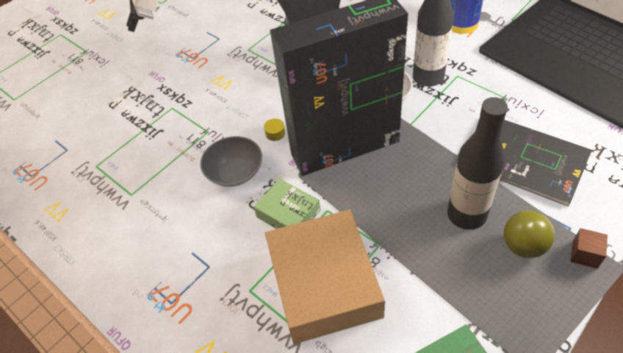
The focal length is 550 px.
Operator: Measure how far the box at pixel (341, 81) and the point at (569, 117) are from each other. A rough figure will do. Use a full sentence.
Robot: Measured point to point, the box at pixel (341, 81) and the point at (569, 117) are 43 centimetres apart.
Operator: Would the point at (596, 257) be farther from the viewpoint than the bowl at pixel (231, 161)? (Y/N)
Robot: N
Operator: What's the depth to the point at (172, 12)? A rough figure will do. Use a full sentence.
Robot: The point at (172, 12) is at a depth of 122 centimetres.
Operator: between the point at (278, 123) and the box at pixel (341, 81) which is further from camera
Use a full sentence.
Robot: Of the point at (278, 123) and the box at pixel (341, 81), the one with the larger depth is the point at (278, 123).
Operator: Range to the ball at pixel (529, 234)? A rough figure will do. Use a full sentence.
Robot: In camera coordinates, the ball at pixel (529, 234) has a depth of 74 centimetres.
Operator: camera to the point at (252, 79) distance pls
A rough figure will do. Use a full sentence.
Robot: Seen from the camera, the point at (252, 79) lies at a depth of 107 centimetres.
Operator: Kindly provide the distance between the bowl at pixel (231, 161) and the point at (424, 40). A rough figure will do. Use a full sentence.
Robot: The direct distance between the bowl at pixel (231, 161) and the point at (424, 40) works out to 39 centimetres.
